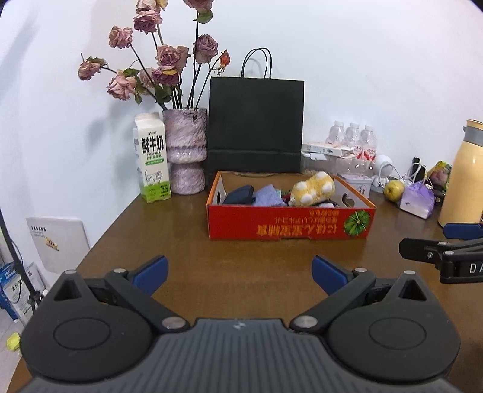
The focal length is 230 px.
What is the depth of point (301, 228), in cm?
40.0
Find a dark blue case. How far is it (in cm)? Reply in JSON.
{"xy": [240, 193], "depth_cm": 49.2}
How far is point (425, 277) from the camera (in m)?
0.28
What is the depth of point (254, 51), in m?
0.57
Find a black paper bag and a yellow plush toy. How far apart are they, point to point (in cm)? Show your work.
Black paper bag: pixel (257, 124), depth ~ 56.7 cm
Yellow plush toy: pixel (314, 189), depth ~ 45.4 cm
Offset in the image plane ~ 20.9 cm
Depth offset = 56.7 - 45.4 = 11.3 cm
Total distance = sqrt(offset in the image plane**2 + depth offset**2) = sqrt(20.9**2 + 11.3**2) = 23.8 cm
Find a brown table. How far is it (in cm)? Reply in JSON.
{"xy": [187, 242], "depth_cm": 40.5}
